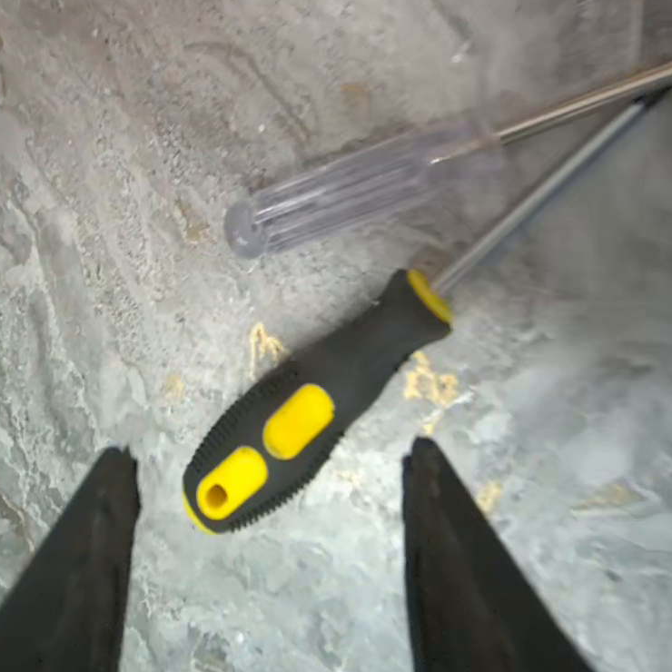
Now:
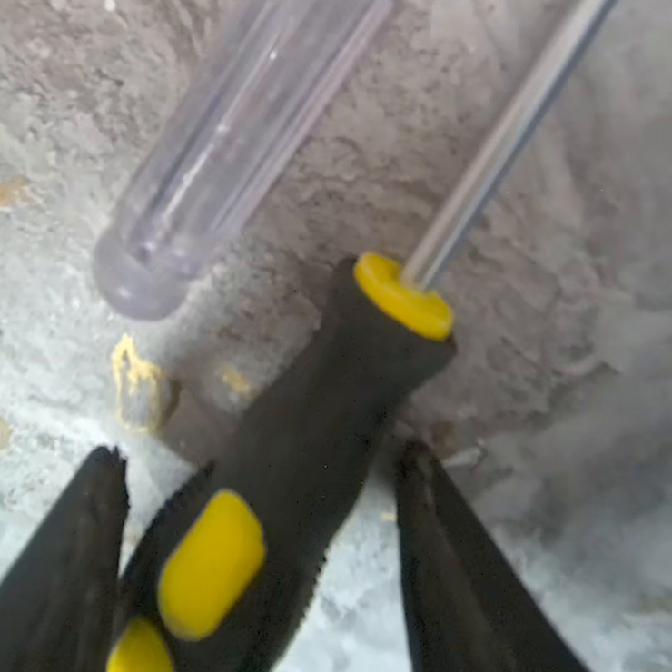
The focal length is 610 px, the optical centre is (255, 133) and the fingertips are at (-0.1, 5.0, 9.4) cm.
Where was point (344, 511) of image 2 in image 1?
[373, 399]
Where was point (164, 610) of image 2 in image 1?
[267, 443]
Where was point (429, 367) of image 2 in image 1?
[439, 334]
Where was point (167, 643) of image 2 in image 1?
[266, 461]
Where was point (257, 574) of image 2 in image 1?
[325, 428]
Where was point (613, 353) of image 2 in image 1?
[546, 327]
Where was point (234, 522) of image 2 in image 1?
[316, 400]
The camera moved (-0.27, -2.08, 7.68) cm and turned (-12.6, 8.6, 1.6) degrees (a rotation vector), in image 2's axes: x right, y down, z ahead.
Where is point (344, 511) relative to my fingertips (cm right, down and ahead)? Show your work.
Match in image 1: (373, 399)
Lens distortion: small
Corrected for the turn = (373, 399) rotated by (12.6, -8.6, -1.6) degrees = (280, 246)
Parallax in y = 246 - 511 = -265 px
Pixels from centre = 246 - 133 = 113 px
Depth = (focal length · move down - pixels from centre · move ahead) / parallax = (610 · (-2.08) - 113 · 7.68) / (-265) = (-1268.8 - 867.84) / (-265) = -2136.64 / (-265) = 8.1 cm
Right of the camera ≈ 1.2 cm
Down from the camera ≈ 4.7 cm
Offset = (right, down, depth) - fingertips = (1.2, 4.7, 8.1) - (-0.1, 5.0, 9.4) = (1.3, -0.3, -1.3) cm
Between the fingers? yes
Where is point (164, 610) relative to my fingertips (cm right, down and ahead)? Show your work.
Match in image 1: (267, 443)
Lens distortion: small
Corrected for the turn = (267, 443) rotated by (12.6, -8.6, -1.6) degrees = (184, 291)
Parallax in y = 291 - 610 = -319 px
Pixels from centre = 291 - 133 = 158 px
Depth = (focal length · move down - pixels from centre · move ahead) / parallax = (610 · (-2.08) - 158 · 7.68) / (-319) = (-1268.8 - 1213.44) / (-319) = -2482.24 / (-319) = 7.8 cm
Right of the camera ≈ -1.1 cm
Down from the camera ≈ 5.7 cm
Offset = (right, down, depth) - fingertips = (-1.1, 5.7, 7.8) - (-0.1, 5.0, 9.4) = (-1.0, 0.7, -1.6) cm
Between the fingers? yes
